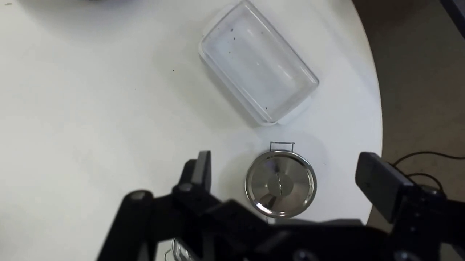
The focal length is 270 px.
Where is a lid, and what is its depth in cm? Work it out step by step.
Position in the image: (281, 178)
Endpoints: (245, 183), (316, 183)
Span in pixels = 316 - 245 = 71 px
True span ~ 9.8 cm
Depth = focal length * true span / span in pixels = 270 * 9.8 / 71 = 37.3 cm
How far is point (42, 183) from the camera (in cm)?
45.9
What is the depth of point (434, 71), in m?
1.11
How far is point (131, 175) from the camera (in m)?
0.44
